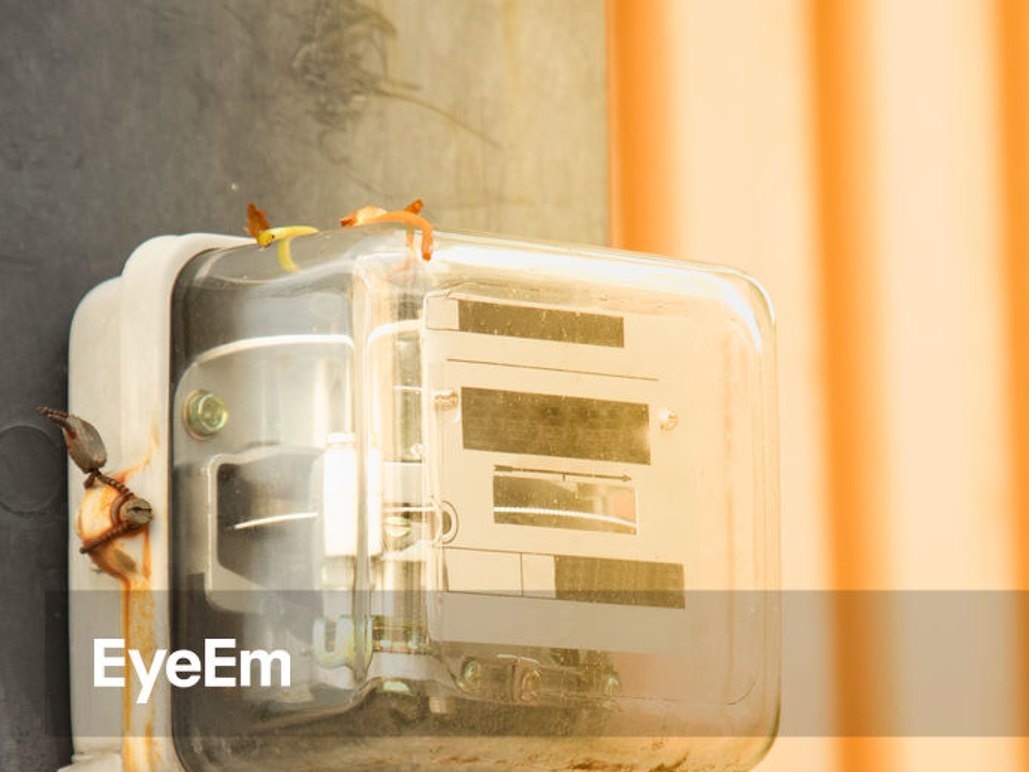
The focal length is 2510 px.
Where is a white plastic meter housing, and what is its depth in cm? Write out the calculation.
Location: (432, 530)
Endpoints: (81, 530), (776, 546)
Apparent span = √((776 - 81)² + (546 - 530)²) = 695 px
Real span ≈ 14.5 cm
Depth = focal length × real span / apparent span = 2510 × 14.5 / 695 = 52.4 cm
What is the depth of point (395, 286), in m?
0.509
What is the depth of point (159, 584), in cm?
53.0
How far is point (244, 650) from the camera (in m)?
0.527
